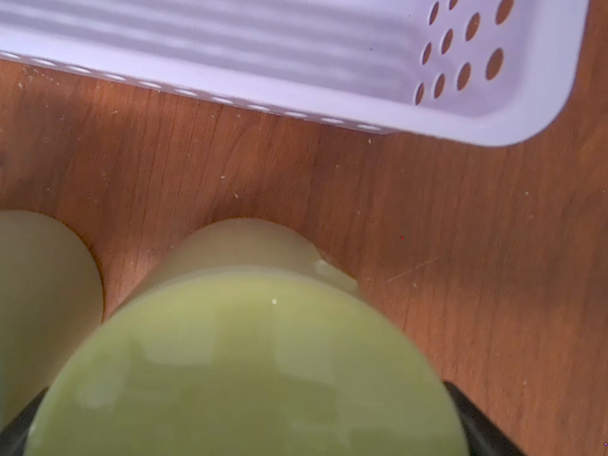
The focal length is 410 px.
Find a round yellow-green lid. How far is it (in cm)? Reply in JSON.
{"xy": [245, 382], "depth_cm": 6.4}
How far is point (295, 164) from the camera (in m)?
0.179
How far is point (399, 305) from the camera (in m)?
0.179
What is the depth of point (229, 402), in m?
0.063
